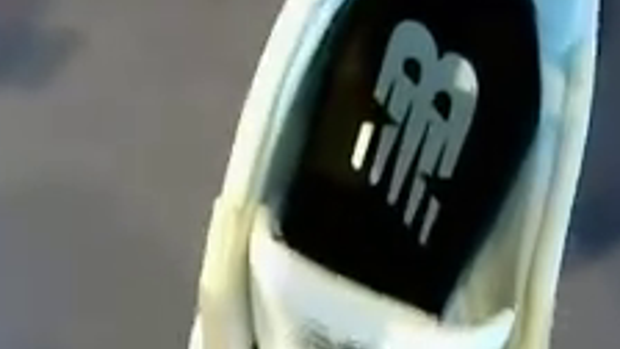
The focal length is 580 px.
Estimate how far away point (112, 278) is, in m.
0.227
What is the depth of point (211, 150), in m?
0.210
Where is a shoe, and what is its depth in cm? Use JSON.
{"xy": [388, 217], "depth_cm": 16.5}
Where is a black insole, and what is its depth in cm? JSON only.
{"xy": [427, 65], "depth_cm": 15.1}
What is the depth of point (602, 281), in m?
0.212
